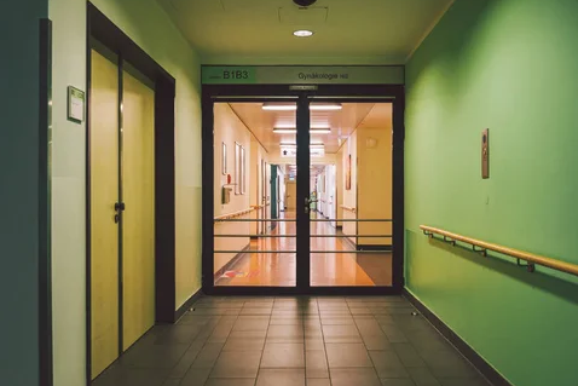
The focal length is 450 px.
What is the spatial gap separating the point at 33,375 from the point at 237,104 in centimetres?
600

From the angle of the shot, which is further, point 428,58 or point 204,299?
point 204,299

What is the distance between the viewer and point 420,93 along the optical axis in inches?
193

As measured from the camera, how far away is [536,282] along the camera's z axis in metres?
2.38

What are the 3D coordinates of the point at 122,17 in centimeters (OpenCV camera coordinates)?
(-116, -122, 327)

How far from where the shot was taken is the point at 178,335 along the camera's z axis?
4039 mm

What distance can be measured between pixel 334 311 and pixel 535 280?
106 inches

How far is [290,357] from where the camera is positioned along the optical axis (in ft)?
11.2

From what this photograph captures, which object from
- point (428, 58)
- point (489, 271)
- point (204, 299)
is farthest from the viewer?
point (204, 299)

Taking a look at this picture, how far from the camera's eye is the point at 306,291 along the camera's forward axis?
5.63 meters

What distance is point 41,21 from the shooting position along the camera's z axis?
2.25m

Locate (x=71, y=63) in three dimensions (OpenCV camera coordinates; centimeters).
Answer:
(-115, -68, 249)

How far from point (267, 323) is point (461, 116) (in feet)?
8.42

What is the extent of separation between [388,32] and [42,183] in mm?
3667

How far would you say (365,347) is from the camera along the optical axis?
364 centimetres

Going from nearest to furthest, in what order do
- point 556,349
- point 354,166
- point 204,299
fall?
point 556,349, point 204,299, point 354,166

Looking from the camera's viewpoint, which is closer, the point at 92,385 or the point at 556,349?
the point at 556,349

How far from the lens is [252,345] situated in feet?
12.2

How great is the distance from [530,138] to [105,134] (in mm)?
2751

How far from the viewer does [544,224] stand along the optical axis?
7.52ft

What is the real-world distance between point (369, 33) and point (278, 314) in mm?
3064

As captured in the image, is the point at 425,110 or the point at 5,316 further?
the point at 425,110

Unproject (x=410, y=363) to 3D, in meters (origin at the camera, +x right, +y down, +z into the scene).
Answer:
(0.90, 1.26, 3.29)
